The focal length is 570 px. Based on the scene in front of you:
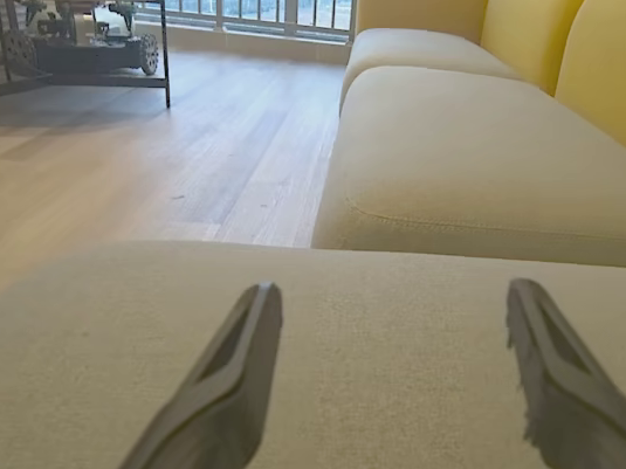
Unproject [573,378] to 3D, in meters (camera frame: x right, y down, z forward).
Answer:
(0.037, 0.020, 0.076)

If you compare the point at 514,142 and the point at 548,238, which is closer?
the point at 548,238

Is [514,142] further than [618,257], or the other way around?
[514,142]

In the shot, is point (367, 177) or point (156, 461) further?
point (367, 177)

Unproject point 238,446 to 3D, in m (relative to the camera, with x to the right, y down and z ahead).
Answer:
(-0.010, 0.030, 0.081)

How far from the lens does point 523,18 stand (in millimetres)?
1984

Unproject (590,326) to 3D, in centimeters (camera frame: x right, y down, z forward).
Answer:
(20.1, 6.7, 39.1)

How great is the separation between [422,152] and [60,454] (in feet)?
2.192

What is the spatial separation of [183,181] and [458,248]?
3.864 ft

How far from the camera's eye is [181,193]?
1640mm

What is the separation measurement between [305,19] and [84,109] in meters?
2.090

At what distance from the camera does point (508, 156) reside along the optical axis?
862 mm

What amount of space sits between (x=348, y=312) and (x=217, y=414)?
0.332 meters

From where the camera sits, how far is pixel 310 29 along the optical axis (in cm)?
400.4

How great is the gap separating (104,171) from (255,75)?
5.436 feet

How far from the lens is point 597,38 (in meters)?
1.361

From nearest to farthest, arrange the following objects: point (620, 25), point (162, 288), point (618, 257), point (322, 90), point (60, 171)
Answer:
point (162, 288) → point (618, 257) → point (620, 25) → point (60, 171) → point (322, 90)

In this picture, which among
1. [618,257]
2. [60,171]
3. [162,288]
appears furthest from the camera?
[60,171]

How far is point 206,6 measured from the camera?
403.1cm

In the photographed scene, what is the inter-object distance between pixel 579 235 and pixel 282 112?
1.995 meters

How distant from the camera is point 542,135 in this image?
101.9cm

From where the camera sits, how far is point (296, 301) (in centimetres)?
42.1

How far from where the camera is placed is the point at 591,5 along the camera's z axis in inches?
56.61
